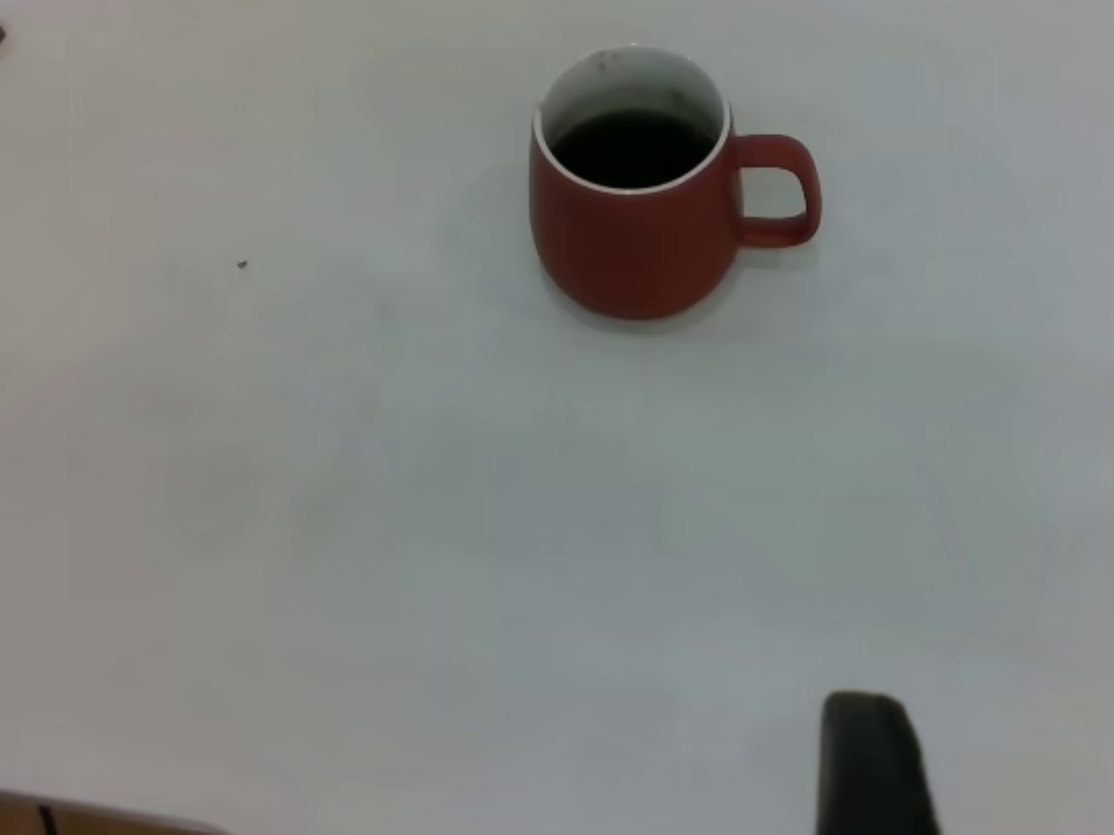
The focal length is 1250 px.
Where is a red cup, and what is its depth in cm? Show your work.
Position in the image: (635, 253)
Edge pixels: (591, 57), (717, 282)
Size in pixels = √((717 - 591)² + (282 - 57)²) = 258 px
Actual size ≈ 11.1 cm
Depth = focal length × actual size / size in pixels = 1250 × 11.1 / 258 = 53.8 cm
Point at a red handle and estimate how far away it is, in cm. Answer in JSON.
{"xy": [755, 149], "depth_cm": 54.4}
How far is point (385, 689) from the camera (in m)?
0.494
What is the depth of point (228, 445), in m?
0.546
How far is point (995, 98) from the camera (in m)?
0.642
